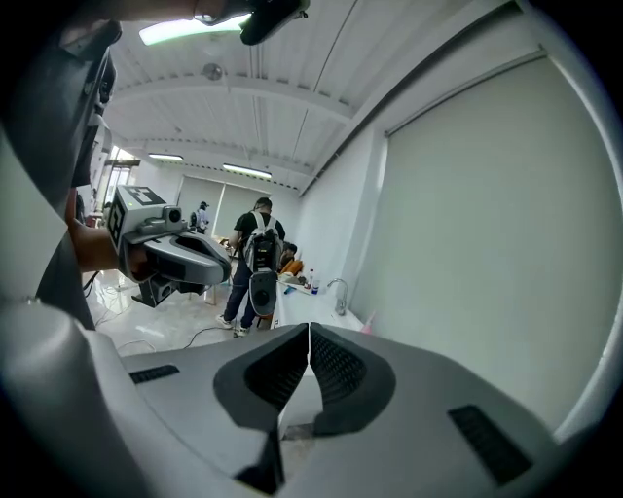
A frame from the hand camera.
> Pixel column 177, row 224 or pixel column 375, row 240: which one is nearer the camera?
Pixel column 177, row 224
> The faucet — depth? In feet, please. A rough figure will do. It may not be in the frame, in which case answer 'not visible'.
3ft
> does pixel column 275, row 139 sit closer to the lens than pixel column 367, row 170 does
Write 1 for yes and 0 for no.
0
